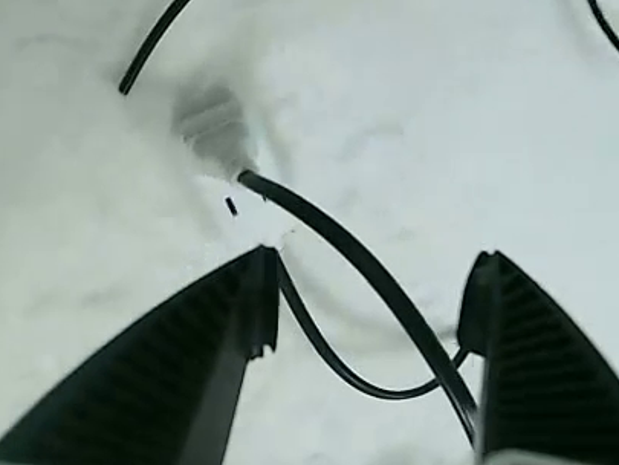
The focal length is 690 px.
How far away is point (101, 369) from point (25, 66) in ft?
0.516

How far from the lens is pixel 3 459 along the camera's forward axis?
0.276 feet

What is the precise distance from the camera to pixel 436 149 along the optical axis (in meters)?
0.271

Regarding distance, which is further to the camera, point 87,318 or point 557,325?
point 87,318

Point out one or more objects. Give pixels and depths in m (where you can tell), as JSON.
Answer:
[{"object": "black cable", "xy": [333, 237]}, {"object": "white two-prong plug", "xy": [208, 127], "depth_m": 0.245}]

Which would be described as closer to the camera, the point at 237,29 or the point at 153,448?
the point at 153,448

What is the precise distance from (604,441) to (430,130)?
0.195 meters

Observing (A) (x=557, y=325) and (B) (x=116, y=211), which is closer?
(A) (x=557, y=325)

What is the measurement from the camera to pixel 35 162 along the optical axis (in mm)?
233

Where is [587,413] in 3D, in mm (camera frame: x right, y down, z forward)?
(35, 23, 89)

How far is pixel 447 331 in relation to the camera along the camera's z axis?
0.969 feet

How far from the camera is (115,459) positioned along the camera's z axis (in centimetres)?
8.6

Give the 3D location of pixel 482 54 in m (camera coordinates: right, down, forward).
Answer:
(0.068, -0.070, 0.266)

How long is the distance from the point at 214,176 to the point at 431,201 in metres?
0.088

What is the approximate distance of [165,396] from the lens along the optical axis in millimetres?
97

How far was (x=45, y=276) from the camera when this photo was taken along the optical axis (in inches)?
9.62

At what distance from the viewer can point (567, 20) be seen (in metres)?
0.272

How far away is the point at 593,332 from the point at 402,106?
0.144 metres
